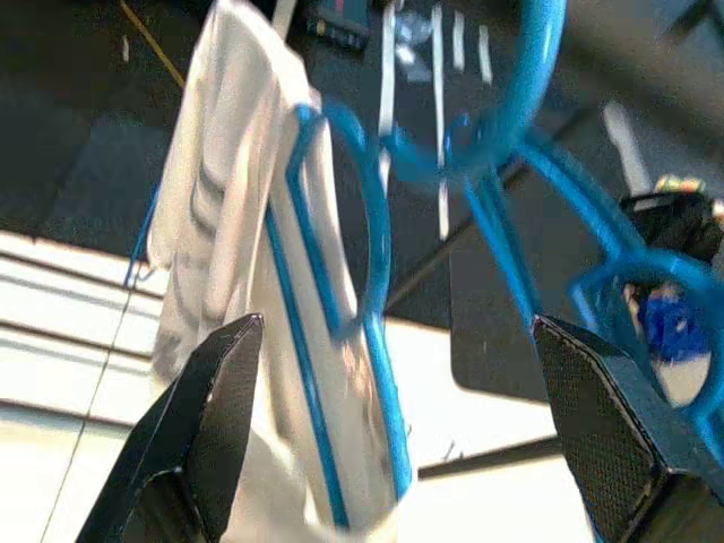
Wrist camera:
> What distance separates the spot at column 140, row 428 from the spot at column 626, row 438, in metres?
That's roughly 0.078 m.
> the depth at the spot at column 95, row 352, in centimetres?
Close to 81.3 cm.
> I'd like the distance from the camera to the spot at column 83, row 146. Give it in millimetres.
That's 958 mm.
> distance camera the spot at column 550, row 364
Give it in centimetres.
The camera is 10.1 cm from the spot at column 550, row 364.
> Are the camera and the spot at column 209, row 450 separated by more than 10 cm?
No
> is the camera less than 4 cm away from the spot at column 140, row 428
No
